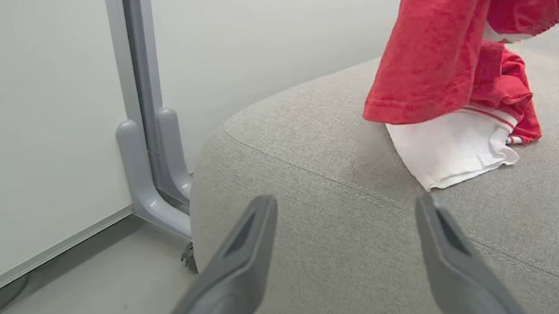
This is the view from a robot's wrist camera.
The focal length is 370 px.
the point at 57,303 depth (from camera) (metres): 0.646
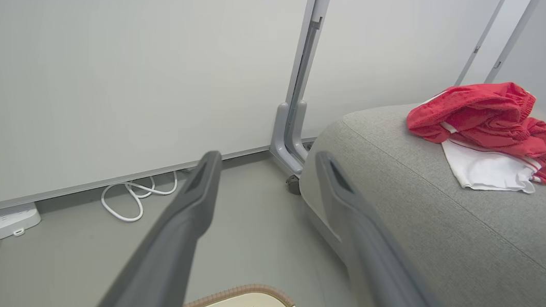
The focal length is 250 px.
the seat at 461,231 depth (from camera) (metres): 0.344
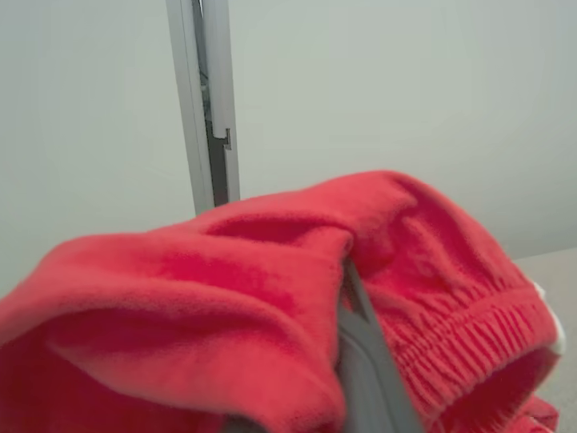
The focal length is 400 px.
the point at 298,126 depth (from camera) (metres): 0.645
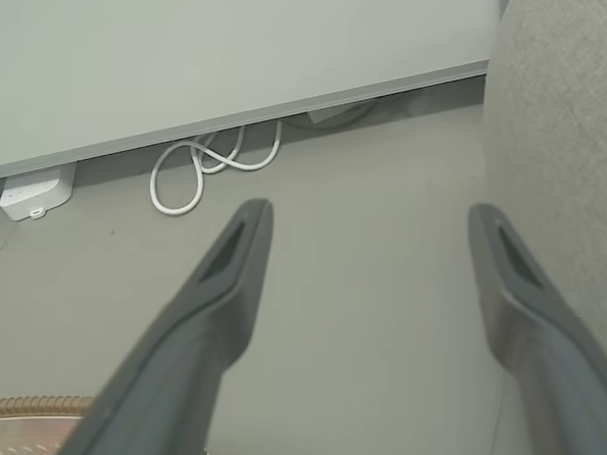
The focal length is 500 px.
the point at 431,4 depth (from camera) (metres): 0.548
